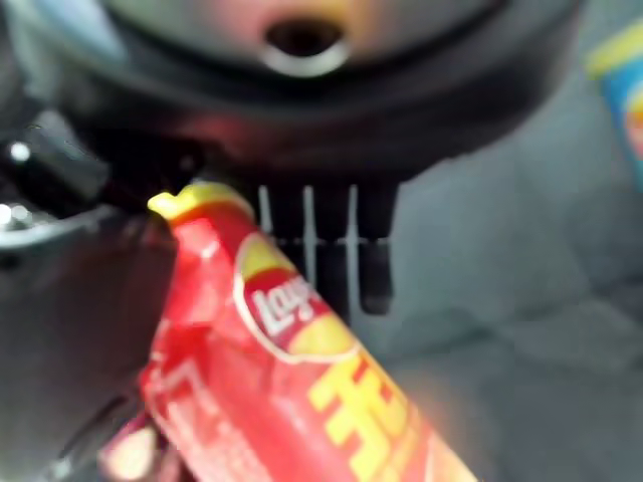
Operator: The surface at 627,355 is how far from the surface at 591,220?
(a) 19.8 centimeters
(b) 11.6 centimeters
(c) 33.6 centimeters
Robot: (b)
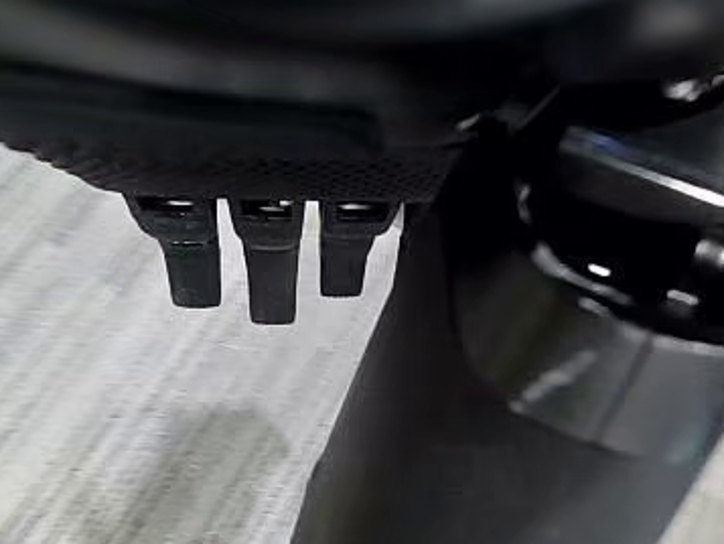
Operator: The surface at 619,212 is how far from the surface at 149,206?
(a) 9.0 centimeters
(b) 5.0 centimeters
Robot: (a)
